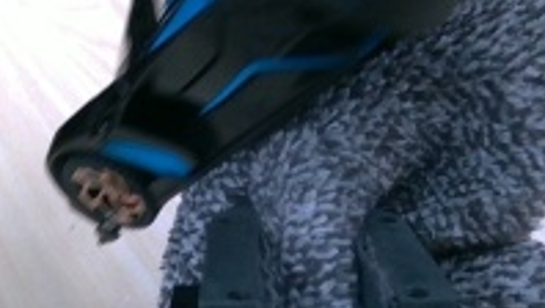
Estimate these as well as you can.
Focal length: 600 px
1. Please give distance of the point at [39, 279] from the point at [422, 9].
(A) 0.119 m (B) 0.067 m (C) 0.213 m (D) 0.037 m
(C) 0.213 m
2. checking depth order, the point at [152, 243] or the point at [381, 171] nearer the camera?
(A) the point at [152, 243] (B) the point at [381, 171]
(B) the point at [381, 171]
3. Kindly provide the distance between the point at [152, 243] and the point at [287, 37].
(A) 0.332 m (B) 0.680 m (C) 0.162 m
(C) 0.162 m
